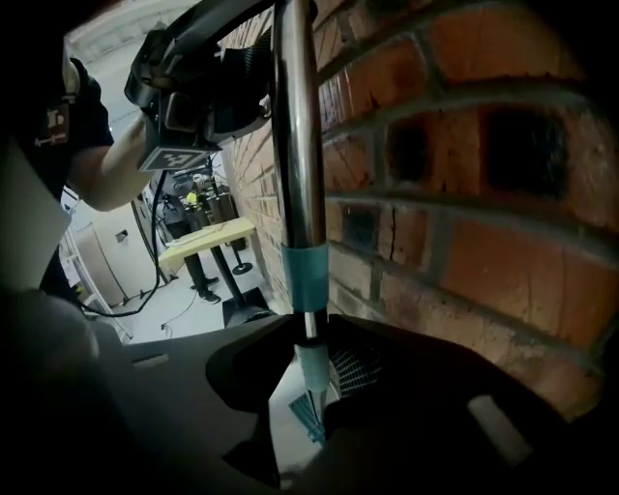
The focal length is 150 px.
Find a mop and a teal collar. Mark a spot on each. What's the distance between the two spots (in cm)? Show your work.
Mop: at (297, 146), depth ≈ 6.4 cm
Teal collar: at (307, 276), depth ≈ 8.6 cm
Gap across the image ≈ 6.8 cm
Depth gap = 8.6 - 6.4 = 2.2 cm
Distance = sqrt(gap across the image^2 + depth gap^2) = sqrt(6.8^2 + 2.2^2) = 7.1 cm
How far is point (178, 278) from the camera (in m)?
2.143
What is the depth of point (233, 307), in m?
1.316
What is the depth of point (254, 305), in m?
1.431
